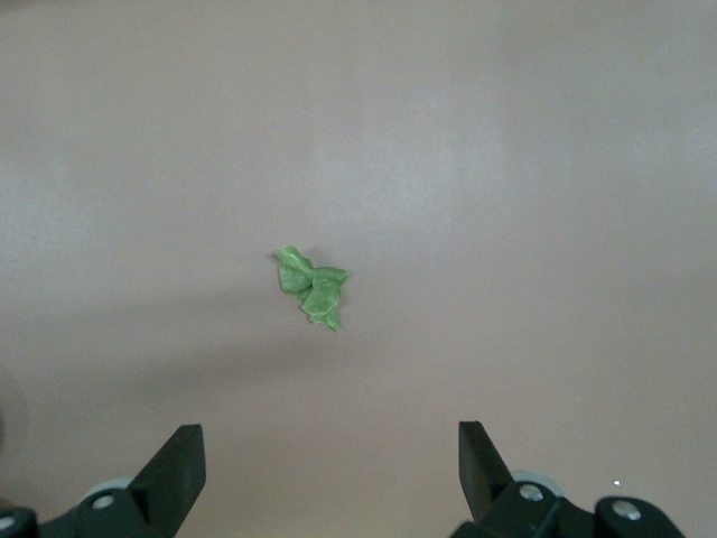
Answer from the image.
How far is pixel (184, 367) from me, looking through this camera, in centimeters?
62.6cm

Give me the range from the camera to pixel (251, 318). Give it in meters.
0.625m

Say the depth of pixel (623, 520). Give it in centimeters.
9.2cm

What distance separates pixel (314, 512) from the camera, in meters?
0.658m

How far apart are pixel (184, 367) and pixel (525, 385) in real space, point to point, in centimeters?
50.9cm

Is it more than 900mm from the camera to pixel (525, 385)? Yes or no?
no

